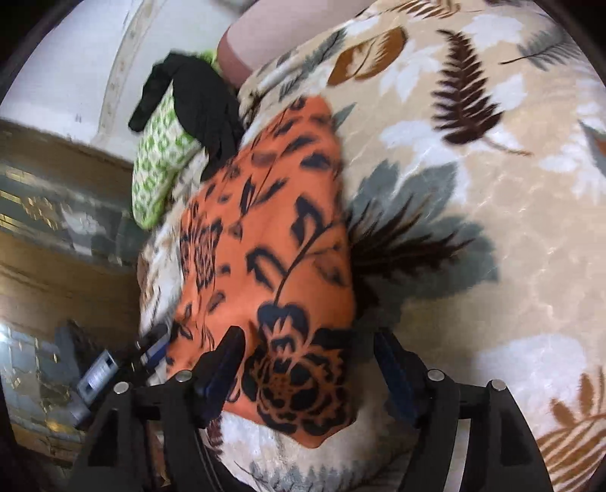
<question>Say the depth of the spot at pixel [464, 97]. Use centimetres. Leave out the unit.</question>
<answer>12</answer>
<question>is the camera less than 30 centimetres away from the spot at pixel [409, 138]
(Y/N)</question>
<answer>Y</answer>
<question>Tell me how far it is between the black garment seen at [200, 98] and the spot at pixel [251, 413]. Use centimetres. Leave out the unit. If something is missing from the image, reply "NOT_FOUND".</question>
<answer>56</answer>
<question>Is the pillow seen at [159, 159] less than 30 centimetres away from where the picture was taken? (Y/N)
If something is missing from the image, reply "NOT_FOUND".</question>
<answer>N</answer>
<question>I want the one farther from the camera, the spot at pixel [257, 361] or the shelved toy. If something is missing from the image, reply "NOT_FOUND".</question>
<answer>NOT_FOUND</answer>
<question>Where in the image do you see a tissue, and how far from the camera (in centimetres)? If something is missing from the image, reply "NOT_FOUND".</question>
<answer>NOT_FOUND</answer>
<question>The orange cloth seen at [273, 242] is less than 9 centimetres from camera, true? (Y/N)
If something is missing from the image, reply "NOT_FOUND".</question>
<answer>N</answer>
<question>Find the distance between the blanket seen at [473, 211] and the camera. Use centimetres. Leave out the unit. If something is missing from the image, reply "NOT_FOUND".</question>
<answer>11</answer>
